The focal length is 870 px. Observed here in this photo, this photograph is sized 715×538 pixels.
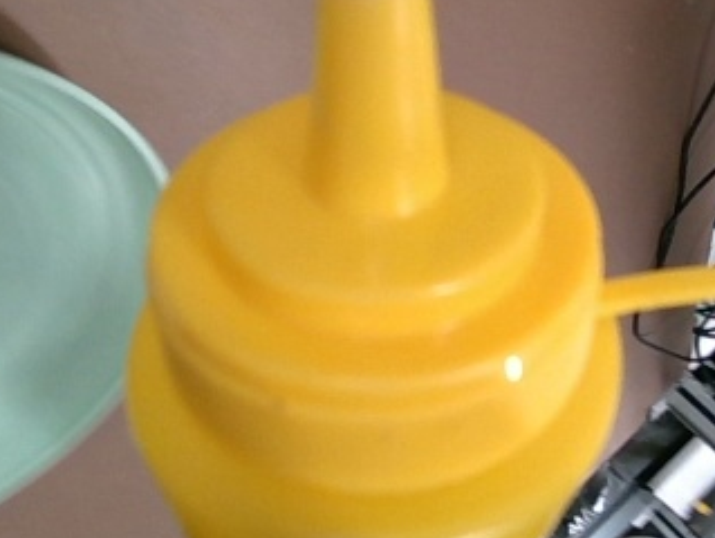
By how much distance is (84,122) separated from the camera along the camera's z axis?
259 mm

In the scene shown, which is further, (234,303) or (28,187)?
(28,187)

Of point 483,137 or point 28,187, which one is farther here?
point 28,187

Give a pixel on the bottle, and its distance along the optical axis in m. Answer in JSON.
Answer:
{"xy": [373, 364], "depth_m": 0.078}

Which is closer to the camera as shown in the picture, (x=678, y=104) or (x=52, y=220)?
(x=52, y=220)

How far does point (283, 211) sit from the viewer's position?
8.3 centimetres

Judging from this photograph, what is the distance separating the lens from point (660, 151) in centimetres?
57.6

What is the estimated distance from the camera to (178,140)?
0.312 meters

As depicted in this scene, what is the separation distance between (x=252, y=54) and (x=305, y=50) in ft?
0.077

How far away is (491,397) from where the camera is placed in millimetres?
81

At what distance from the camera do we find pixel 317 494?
82 millimetres

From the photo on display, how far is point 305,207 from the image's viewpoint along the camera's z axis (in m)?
0.083

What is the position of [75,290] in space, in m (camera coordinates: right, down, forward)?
(-0.098, 0.007, 0.317)

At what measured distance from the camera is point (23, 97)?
246 millimetres

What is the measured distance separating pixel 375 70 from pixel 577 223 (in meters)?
0.027

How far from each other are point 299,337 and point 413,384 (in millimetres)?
11

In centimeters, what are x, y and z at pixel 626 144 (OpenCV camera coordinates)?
(17.2, -8.0, 53.7)
